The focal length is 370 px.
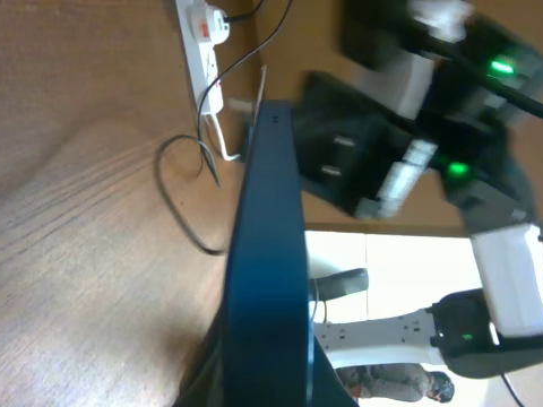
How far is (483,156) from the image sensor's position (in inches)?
11.12

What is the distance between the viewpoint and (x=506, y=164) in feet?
0.934

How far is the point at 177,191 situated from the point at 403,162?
36.2cm

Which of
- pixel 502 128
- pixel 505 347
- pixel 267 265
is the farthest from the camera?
pixel 505 347

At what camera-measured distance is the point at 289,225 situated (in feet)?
0.264

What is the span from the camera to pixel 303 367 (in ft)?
0.213

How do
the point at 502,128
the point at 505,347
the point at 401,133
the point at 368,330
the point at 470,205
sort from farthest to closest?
the point at 368,330
the point at 505,347
the point at 470,205
the point at 502,128
the point at 401,133

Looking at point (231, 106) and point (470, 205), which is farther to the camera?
point (231, 106)

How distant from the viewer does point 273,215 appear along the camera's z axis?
0.083 m

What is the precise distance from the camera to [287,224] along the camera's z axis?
0.265 feet

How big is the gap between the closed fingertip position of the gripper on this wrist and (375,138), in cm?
16.3

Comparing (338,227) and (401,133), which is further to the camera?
(338,227)

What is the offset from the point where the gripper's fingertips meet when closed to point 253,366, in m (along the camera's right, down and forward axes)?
(-0.004, -0.006, -0.032)

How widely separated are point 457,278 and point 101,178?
2631 mm

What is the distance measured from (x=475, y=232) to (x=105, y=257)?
35.6 centimetres

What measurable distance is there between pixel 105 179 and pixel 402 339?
419 millimetres

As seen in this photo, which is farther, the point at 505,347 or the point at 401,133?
the point at 505,347

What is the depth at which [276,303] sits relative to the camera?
0.218ft

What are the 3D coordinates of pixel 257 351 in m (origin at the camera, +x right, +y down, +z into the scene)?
(-0.002, 0.026, 0.064)

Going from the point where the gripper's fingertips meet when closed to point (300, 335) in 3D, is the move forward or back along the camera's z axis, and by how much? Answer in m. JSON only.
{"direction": "back", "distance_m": 0.030}

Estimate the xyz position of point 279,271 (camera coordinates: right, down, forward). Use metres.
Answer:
(0.002, 0.013, 0.070)

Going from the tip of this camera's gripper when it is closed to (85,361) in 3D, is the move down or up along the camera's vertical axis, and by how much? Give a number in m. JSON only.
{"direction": "down", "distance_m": 0.116}

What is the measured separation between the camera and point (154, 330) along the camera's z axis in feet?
1.508

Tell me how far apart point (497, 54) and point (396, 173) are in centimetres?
10.1

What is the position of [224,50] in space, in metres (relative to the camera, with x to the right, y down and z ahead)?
(-0.088, -0.287, 0.689)

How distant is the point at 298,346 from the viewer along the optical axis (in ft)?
0.213

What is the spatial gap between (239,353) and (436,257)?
8.809 ft
